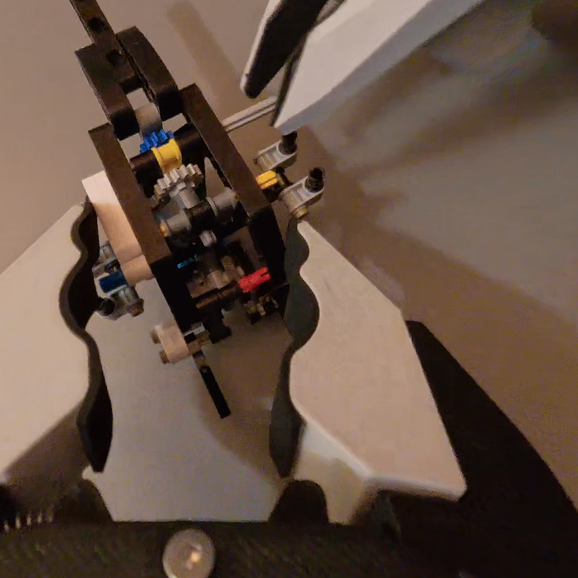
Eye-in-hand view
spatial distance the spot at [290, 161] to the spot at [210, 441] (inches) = 4.5
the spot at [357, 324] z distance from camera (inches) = 3.7
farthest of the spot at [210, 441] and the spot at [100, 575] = spot at [210, 441]
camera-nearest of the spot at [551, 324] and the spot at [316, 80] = spot at [316, 80]
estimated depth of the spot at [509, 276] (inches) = 8.0
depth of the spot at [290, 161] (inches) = 6.2
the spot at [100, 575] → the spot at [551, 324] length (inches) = 7.8
